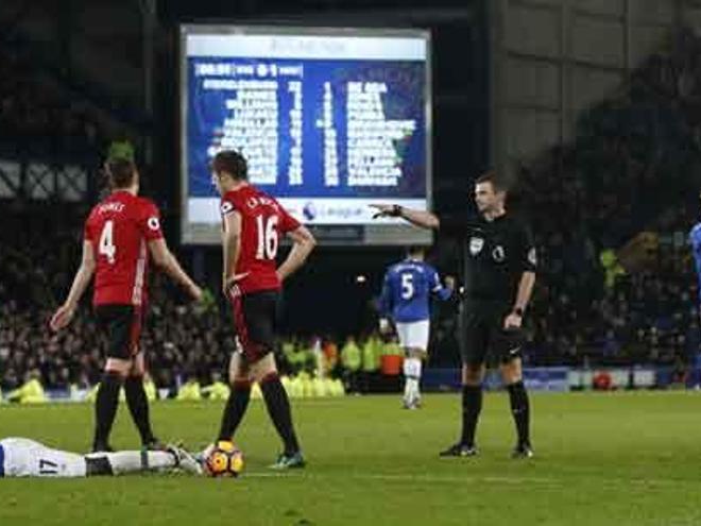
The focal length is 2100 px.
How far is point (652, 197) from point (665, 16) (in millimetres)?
7911

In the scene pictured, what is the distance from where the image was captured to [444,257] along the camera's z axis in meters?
56.8

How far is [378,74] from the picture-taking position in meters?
48.8

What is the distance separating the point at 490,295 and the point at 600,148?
42407 millimetres

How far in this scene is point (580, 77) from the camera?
61460 mm

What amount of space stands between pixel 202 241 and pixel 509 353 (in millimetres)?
30797

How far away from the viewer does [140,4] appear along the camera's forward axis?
187 ft

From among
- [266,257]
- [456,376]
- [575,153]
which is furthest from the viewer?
[575,153]

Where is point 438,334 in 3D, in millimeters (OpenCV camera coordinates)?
(2215, 1799, 52979)

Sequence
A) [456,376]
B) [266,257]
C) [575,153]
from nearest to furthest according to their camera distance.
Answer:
[266,257], [456,376], [575,153]

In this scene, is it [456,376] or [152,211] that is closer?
[152,211]

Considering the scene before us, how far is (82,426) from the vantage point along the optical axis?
23.5 meters

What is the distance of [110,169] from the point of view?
1568 cm

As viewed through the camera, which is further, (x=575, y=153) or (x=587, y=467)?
(x=575, y=153)

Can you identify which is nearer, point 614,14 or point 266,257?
point 266,257

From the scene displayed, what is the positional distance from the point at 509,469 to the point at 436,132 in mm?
42526

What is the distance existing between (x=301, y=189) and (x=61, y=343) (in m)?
7.14

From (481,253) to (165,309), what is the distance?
3306 centimetres

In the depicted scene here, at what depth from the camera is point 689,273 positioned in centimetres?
5500

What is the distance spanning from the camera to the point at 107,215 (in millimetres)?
15584

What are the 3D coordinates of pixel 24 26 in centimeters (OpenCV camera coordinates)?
(-870, -633, 5610)

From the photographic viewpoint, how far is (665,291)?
54319 millimetres

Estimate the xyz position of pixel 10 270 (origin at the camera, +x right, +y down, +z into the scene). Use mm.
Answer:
(-7814, 171, 48215)
